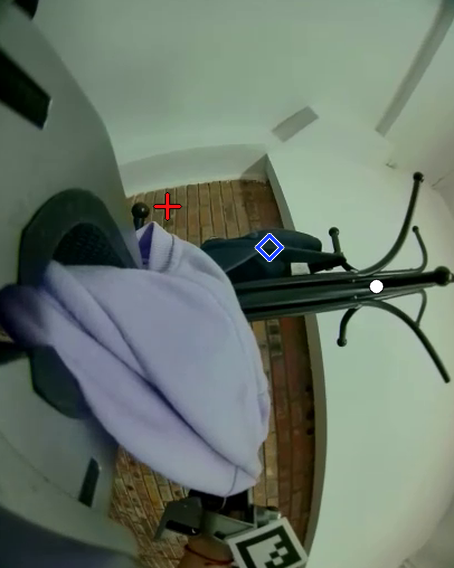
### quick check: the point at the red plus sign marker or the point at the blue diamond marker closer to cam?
The point at the blue diamond marker.

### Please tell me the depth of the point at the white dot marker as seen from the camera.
Roughly 203 mm.

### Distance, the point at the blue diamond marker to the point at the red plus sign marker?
Roughly 767 mm.

